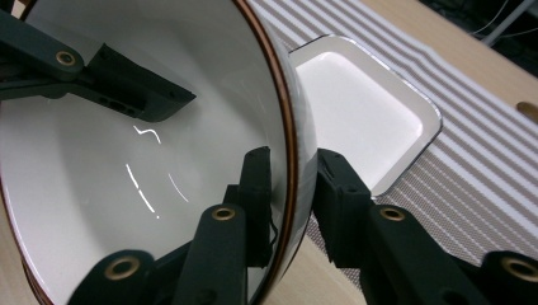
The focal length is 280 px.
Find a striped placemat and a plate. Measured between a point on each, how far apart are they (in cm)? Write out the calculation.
Striped placemat: at (467, 187), depth ≈ 25.0 cm
Plate: at (378, 120), depth ≈ 26.9 cm
Gap in the image plane ≈ 9.7 cm
Depth gap = 26.9 − 25.0 = 1.9 cm
Distance = √(gap in the image plane² + depth gap²) = √(9.7² + 1.9²) = 9.9 cm
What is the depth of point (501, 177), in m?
0.264
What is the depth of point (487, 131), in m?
0.295
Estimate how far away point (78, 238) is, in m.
0.130
